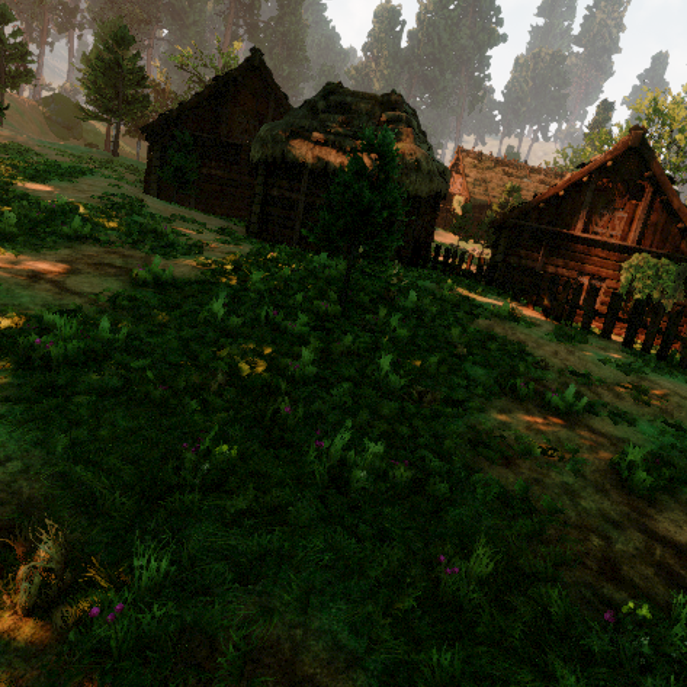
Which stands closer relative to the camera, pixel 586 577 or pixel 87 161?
pixel 586 577

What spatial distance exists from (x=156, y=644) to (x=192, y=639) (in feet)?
0.65

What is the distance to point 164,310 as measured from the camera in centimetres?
783

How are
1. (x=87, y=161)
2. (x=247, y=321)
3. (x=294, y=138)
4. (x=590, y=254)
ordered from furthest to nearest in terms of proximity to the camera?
(x=87, y=161), (x=590, y=254), (x=294, y=138), (x=247, y=321)

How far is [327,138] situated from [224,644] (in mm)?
16180

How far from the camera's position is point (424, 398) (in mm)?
6180

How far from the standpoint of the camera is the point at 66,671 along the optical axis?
2613mm

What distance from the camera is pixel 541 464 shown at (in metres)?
5.35

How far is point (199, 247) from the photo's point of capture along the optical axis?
12.7 m

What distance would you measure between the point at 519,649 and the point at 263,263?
1064 centimetres

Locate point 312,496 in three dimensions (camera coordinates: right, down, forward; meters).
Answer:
(-0.24, 1.27, 4.15)

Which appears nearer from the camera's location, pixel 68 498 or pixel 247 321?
pixel 68 498

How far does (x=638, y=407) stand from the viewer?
7.47 metres

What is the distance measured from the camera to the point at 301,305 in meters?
9.47

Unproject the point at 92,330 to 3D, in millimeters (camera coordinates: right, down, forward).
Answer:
(-3085, -204, 6080)

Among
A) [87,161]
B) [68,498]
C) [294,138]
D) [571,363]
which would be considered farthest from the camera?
[87,161]

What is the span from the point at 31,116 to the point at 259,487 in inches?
2318

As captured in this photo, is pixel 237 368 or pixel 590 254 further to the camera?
pixel 590 254

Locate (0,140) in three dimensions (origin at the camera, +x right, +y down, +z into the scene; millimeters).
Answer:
(-21500, -13012, 30205)

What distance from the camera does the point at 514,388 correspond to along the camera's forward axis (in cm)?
737

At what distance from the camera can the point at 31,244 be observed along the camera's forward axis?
31.2 feet

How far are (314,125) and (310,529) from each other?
635 inches

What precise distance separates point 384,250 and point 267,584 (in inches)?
282
